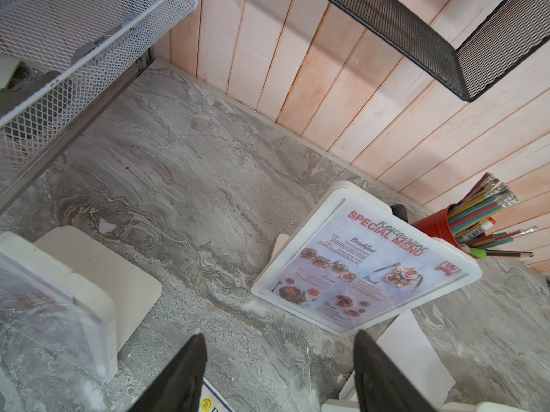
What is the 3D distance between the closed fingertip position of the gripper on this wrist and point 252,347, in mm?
249

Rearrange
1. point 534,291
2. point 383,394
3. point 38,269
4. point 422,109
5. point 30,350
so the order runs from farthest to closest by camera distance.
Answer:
point 534,291
point 422,109
point 30,350
point 38,269
point 383,394

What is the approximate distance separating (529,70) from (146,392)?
0.54m

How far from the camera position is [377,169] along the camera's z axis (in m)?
0.53

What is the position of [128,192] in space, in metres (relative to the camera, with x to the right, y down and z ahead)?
(-0.208, -0.017, 0.333)

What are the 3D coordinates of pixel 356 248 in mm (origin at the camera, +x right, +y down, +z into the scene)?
(81, 40, 229)

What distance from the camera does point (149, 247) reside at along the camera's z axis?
31.4cm

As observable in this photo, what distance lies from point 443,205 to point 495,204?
0.766 feet

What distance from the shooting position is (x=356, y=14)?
0.659 feet

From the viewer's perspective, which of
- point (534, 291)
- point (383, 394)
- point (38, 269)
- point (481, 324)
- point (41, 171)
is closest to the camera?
point (383, 394)

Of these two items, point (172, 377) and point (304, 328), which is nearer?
point (172, 377)

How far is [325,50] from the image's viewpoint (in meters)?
0.37

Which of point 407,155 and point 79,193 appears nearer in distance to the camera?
point 79,193

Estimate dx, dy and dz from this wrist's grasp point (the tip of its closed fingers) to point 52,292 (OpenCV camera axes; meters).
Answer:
(-0.112, -0.012, 0.021)

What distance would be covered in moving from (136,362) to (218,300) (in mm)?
106

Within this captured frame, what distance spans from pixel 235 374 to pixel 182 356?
0.847 feet

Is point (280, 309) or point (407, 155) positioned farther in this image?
point (407, 155)

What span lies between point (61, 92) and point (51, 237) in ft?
0.58

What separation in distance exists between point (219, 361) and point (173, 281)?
112 millimetres

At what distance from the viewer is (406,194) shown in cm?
55.9

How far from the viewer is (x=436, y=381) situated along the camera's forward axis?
37.7 cm

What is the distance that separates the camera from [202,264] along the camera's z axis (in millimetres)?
327

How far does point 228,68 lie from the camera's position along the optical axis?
42.9cm

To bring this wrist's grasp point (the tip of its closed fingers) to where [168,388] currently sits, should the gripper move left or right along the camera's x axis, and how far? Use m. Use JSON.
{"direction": "left", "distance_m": 0.032}

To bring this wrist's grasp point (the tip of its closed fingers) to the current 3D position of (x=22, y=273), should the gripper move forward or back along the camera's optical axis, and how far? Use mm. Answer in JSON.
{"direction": "forward", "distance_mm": 21}

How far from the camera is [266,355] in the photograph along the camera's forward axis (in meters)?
0.31

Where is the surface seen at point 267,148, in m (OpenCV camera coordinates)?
(-0.014, -0.104, 0.450)
